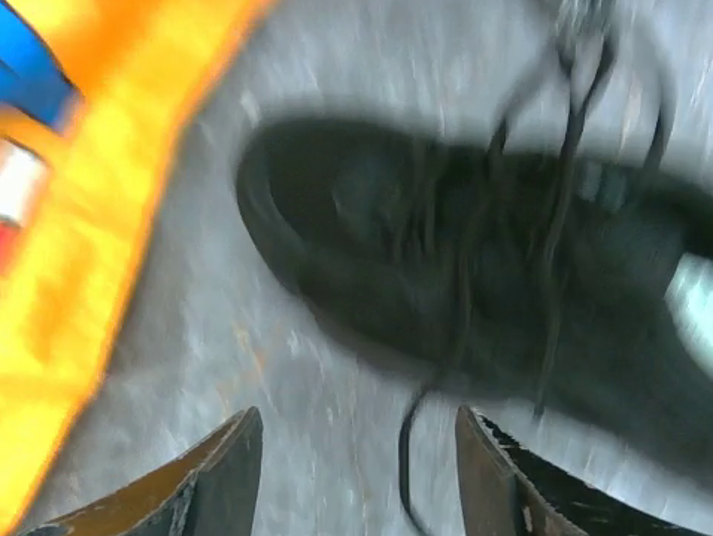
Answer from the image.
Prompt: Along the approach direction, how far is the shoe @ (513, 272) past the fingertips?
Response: 5.7cm

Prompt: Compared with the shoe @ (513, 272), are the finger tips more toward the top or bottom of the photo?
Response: bottom

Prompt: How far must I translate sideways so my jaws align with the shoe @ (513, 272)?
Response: 4.9cm right

